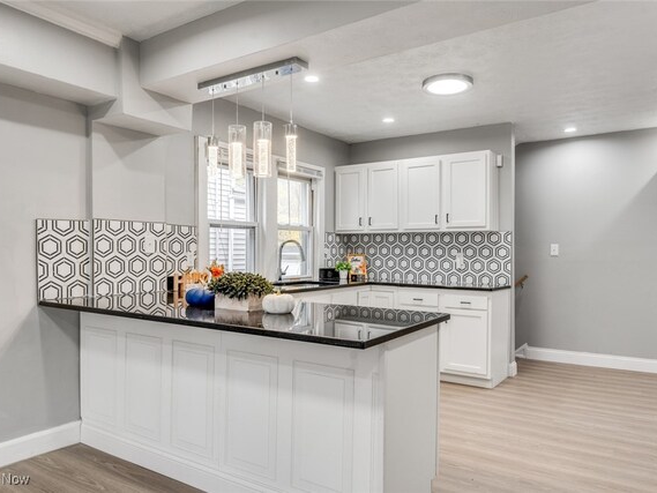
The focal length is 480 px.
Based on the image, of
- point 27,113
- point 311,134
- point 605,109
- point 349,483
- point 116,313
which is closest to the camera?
point 349,483

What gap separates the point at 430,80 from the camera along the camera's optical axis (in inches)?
141

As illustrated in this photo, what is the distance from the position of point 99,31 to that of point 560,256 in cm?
498

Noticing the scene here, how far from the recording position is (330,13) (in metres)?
2.14

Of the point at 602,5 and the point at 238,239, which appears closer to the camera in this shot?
the point at 602,5

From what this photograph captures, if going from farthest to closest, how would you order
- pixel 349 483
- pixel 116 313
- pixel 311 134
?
pixel 311 134, pixel 116 313, pixel 349 483

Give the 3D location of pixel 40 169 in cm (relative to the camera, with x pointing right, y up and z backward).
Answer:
(-172, 46, -289)

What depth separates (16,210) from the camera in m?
2.78

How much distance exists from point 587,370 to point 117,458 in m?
4.57

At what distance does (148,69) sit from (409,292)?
311 centimetres

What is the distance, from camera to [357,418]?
6.50ft

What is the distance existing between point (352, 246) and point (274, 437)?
3.75m

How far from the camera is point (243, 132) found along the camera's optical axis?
8.40 ft

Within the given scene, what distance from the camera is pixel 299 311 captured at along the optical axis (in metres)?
2.45

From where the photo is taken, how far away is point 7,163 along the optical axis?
274 cm

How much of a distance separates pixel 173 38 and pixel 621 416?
4075 mm

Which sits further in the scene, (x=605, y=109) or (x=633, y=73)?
(x=605, y=109)

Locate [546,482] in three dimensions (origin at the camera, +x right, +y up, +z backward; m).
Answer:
(1.17, -1.27, -2.56)

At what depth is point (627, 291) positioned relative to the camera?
16.7 feet

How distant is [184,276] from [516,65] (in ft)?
8.97

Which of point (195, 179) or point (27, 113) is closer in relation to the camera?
point (27, 113)

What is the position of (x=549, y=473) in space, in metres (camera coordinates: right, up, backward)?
(1.23, -1.27, -2.65)

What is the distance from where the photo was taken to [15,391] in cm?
280
